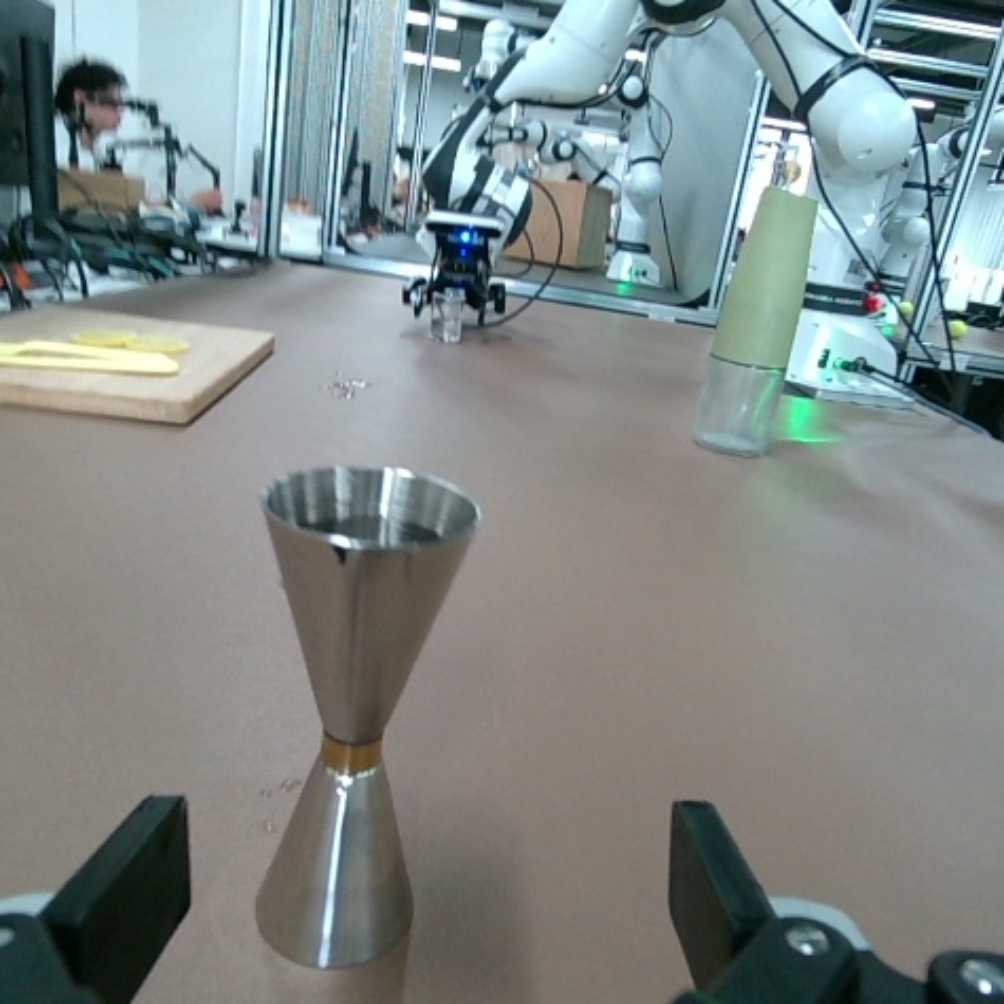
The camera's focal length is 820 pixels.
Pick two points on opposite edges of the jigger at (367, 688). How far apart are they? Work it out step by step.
Actual span ≈ 12.2 cm
Endpoints: (363, 963), (371, 468)
Span in the image = √((371 - 363)² + (963 - 468)²) = 495 px
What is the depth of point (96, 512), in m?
0.430
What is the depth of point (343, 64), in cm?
231.1
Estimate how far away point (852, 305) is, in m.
1.135
